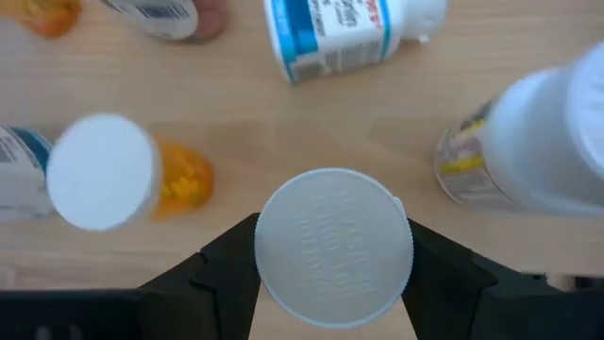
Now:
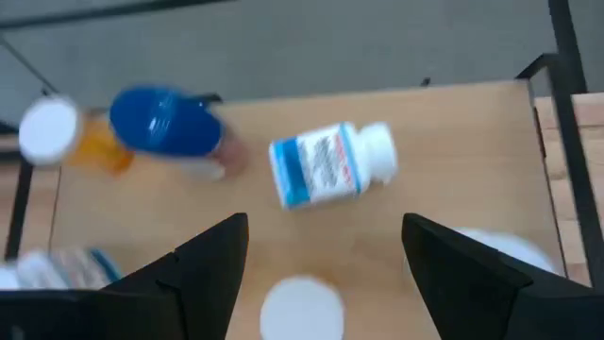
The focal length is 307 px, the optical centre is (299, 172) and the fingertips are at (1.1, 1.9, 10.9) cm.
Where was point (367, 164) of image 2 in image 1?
[402, 2]
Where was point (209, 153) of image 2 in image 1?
out of view
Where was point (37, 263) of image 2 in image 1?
out of view
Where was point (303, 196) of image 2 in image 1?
[308, 43]
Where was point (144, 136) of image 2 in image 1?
out of view
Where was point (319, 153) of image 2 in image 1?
out of view
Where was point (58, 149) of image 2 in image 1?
out of view
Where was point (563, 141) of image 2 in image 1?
out of view
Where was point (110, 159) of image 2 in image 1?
[45, 9]
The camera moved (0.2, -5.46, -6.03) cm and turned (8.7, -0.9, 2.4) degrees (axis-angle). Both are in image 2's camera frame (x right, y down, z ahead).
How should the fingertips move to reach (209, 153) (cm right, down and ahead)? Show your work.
In image 1: out of view, so can't triangulate
Estimated depth ≈ 19.5 cm
Right of the camera = (x - centre x) * depth / focal length = (209 - 299) * 19.5 / 307 = -5.7 cm
Down from the camera = (y - centre y) * depth / focal length = (153 - 172) * 19.5 / 307 = -1.2 cm
Offset = (right, down, depth) - fingertips = (-5.7, -1.2, 19.5) - (1.1, 1.9, 10.9) = (-6.8, -3.1, 8.6) cm
Between the fingers? no
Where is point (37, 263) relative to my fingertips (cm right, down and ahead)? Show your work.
In image 1: out of view, so can't triangulate
Estimated depth ≈ 19.6 cm
Right of the camera ≈ -17.0 cm
Down from the camera ≈ 5.9 cm
Offset = (right, down, depth) - fingertips = (-17.0, 5.9, 19.6) - (1.1, 1.9, 10.9) = (-18.1, 4.0, 8.7) cm
Between the fingers? no
